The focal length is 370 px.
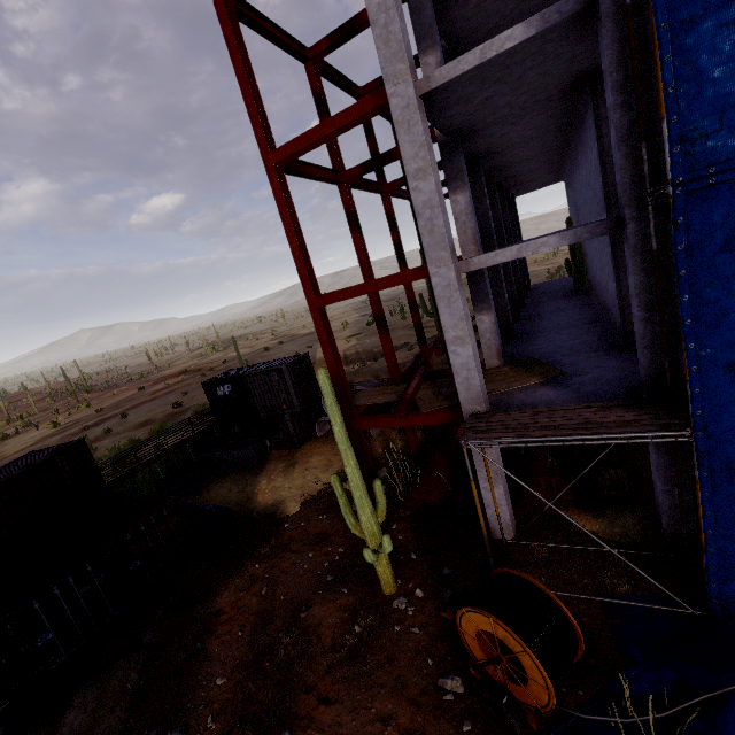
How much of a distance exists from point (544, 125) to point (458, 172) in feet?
15.1

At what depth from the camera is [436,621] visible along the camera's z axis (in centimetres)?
864

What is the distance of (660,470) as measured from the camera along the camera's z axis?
8.20 metres

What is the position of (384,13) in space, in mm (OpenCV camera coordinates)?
(350, -7438, 7715)

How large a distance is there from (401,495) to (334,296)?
26.3 ft

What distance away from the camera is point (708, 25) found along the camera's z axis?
4738 mm

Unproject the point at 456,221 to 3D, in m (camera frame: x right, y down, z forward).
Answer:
(2.93, -4.82, 12.10)

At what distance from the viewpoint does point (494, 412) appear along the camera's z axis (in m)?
9.09

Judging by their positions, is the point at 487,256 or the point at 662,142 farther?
the point at 662,142

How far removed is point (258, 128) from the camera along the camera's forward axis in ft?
32.3

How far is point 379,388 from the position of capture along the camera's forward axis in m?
14.1

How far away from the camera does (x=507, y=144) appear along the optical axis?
14.2 m

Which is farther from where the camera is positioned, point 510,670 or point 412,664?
point 412,664

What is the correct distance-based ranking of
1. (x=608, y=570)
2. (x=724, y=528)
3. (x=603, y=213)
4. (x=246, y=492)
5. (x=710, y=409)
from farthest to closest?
(x=246, y=492) > (x=603, y=213) > (x=608, y=570) > (x=724, y=528) > (x=710, y=409)

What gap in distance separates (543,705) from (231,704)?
6540 millimetres

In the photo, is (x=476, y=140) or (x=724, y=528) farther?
(x=476, y=140)

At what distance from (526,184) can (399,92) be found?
22140 mm

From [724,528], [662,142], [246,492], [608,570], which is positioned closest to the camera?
[724,528]

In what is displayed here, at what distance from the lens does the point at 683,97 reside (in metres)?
5.03

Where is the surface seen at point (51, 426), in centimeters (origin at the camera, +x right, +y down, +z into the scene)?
(-5645, 1055, 6556)

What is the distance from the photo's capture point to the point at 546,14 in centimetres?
688

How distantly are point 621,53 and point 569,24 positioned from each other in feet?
4.59

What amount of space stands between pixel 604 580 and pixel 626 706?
2470 millimetres
